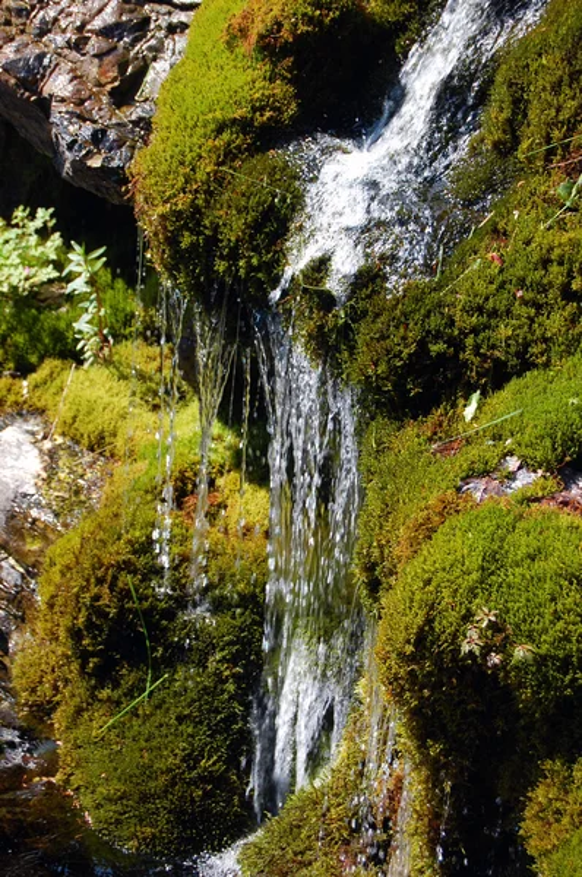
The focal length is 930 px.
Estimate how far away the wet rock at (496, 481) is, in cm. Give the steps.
Edge pixels: (460, 491), (540, 474)
Real size ~ 31.8 cm
Size in pixels = sqrt((540 - 460)**2 + (491 - 474)**2) = 82 px
Depth = focal length * real size / size in pixels = 930 * 31.8 / 82 = 360.7 cm
